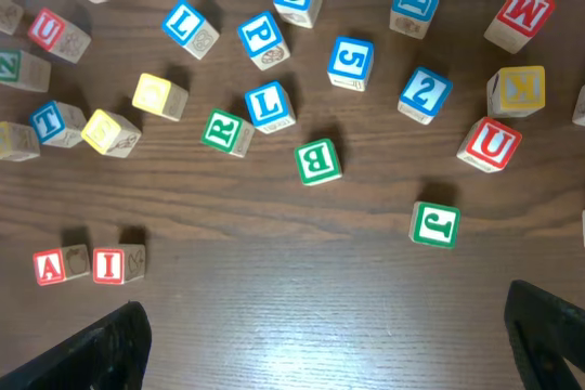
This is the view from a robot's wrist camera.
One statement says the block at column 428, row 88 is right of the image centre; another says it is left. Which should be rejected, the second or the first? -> the second
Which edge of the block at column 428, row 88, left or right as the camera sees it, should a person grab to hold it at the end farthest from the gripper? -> right
